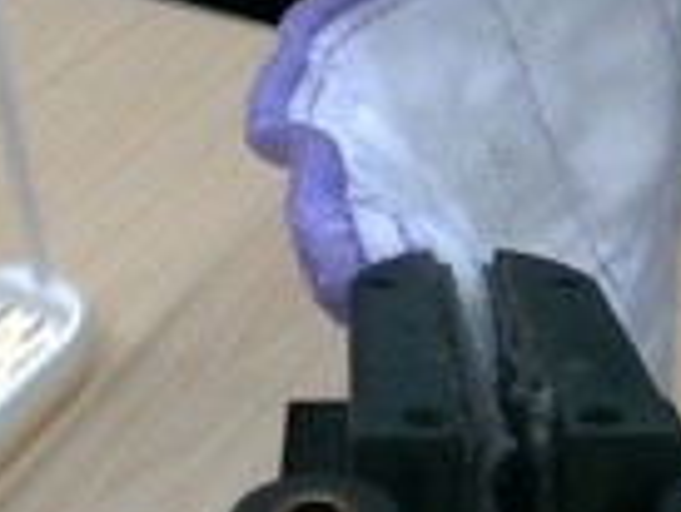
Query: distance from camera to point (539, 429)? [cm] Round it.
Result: approx. 8 cm
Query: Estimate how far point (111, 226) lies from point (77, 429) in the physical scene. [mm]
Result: approx. 134 mm
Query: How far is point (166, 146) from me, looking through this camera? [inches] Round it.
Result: approx. 23 in
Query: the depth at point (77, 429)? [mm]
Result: approx. 432 mm
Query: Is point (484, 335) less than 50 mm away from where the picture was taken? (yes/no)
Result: no
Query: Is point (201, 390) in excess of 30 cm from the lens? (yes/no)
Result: yes
